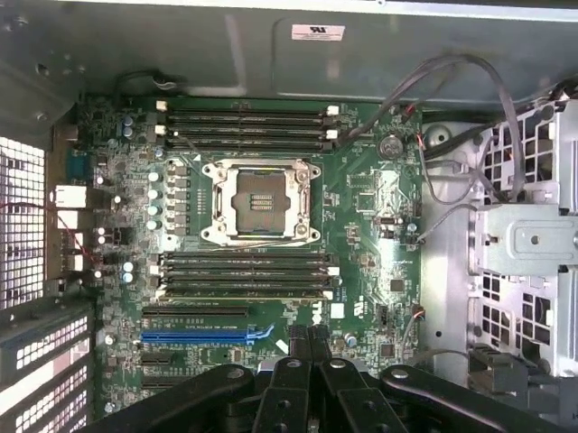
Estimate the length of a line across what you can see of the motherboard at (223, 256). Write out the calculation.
Real size ≈ 28.8 cm
Edge pixels: (92, 256), (419, 256)
Apparent size = 419 - 92 = 327 px
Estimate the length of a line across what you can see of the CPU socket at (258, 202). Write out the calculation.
Real size ≈ 8.4 cm
Edge pixels: (212, 202), (309, 202)
Apparent size = 309 - 212 = 97 px
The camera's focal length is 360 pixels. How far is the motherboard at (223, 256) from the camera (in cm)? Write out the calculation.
Distance = focal length * real size / apparent size = 360 * 28.8 / 327 = 31.7 cm
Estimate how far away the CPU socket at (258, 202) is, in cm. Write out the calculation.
Distance = focal length * real size / apparent size = 360 * 8.4 / 97 = 31.2 cm
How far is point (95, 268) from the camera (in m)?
0.30
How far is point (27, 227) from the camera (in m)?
0.25
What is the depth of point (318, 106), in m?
0.32
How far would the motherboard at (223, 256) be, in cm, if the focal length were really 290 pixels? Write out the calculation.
Distance = focal length * real size / apparent size = 290 * 28.8 / 327 = 25.5 cm
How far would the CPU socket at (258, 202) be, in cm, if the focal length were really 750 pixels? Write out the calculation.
Distance = focal length * real size / apparent size = 750 * 8.4 / 97 = 64.9 cm
